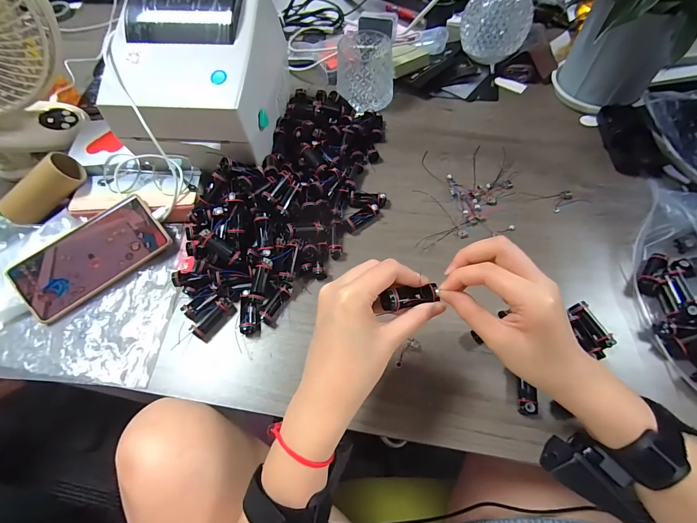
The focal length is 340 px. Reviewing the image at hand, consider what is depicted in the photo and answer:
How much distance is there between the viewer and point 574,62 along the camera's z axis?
1.630 ft

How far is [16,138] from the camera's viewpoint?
1.563 ft

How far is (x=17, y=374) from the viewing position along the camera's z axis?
1.193 feet

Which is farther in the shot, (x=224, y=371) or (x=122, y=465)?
(x=224, y=371)

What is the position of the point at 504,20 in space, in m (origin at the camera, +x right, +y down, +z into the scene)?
(0.230, -0.355, 0.509)

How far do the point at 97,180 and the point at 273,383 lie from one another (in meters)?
0.352

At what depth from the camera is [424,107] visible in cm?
54.3

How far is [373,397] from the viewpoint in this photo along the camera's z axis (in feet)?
1.095

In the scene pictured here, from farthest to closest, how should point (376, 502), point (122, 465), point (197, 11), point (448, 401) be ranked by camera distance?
point (376, 502)
point (197, 11)
point (448, 401)
point (122, 465)

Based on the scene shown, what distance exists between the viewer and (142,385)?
35.2 centimetres

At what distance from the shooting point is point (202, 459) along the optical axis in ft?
0.929

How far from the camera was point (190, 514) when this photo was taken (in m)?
0.266

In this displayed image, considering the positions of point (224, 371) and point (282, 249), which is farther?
point (282, 249)

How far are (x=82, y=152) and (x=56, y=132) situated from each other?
0.082m

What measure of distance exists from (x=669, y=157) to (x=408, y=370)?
441mm

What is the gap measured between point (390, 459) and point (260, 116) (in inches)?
31.29

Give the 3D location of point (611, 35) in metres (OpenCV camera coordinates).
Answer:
(0.334, -0.287, 0.438)

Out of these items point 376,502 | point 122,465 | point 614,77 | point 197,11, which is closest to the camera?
point 122,465

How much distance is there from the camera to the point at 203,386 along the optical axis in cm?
35.0

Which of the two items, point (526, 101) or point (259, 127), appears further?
point (526, 101)

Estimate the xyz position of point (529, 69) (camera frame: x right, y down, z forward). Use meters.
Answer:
(0.285, -0.302, 0.544)

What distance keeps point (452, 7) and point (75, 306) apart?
71.0 centimetres

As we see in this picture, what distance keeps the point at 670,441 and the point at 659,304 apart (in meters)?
0.177
